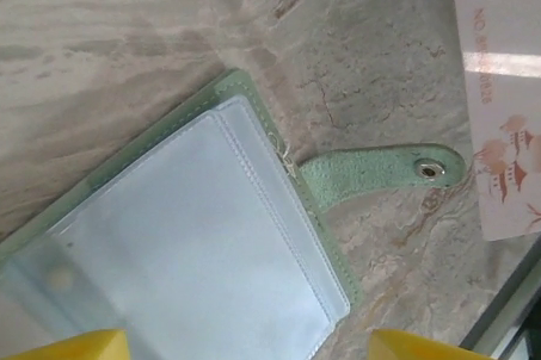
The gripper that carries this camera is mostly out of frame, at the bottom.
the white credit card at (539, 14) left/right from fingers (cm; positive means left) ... -8
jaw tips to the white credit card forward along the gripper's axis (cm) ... 6
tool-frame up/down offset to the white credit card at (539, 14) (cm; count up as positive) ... 6
